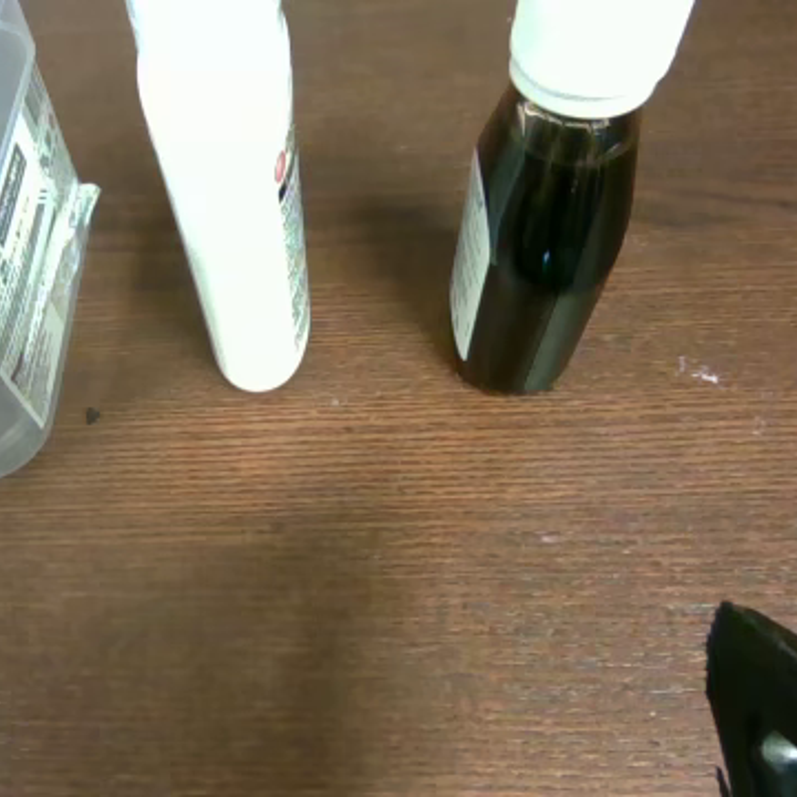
To make the white bottle at <215, 54>'s bounding box enclose the white cap at <594, 45> as well, do you extend it on the right or left side?
A: right B: left
A: right
Suppose a sheet of paper hides the photo's left half. Would most of the dark bottle at <556, 153> be hidden?
A: yes B: no
B: no
If the white bottle at <215, 54> were nudged toward the picture's centre line, which way would it travel, left or right?
A: left B: right
B: right
To slide the dark bottle at <556, 153> to the nearest side edge of the photo, which way should it move, right or left?
A: right B: left
A: right
